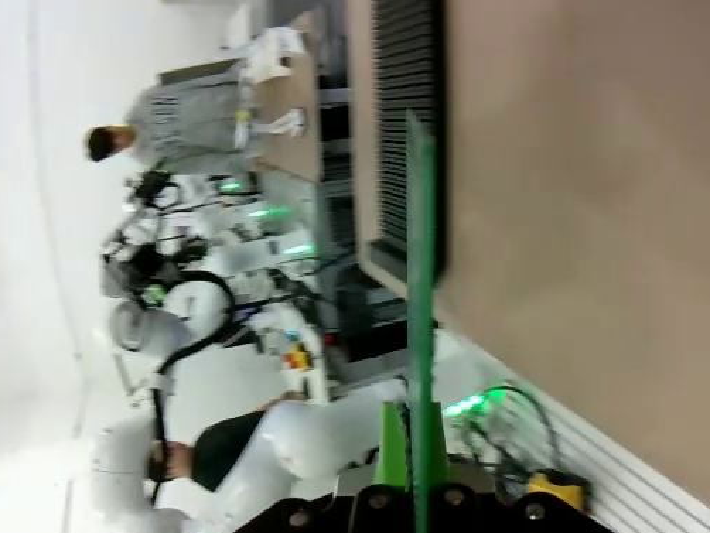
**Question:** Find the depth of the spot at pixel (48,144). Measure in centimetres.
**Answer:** I'd estimate 391 cm.

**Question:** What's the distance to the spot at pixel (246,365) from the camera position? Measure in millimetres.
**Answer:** Somewhere near 4860 mm.

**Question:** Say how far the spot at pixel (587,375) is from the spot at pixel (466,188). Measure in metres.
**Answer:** About 0.27 m apart.

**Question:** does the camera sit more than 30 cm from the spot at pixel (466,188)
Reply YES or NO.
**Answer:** YES

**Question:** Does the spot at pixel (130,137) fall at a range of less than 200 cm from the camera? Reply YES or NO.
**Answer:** NO

